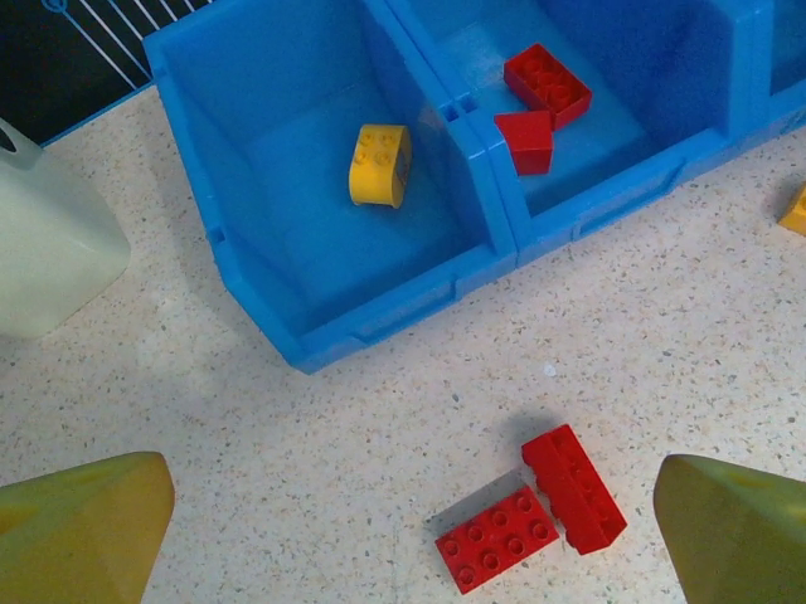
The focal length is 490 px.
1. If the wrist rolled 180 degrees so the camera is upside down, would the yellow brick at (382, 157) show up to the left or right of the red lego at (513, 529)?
Right.
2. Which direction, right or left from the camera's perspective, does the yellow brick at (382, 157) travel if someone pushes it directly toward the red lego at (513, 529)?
Right.
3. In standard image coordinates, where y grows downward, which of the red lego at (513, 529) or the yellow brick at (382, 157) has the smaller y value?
The yellow brick.
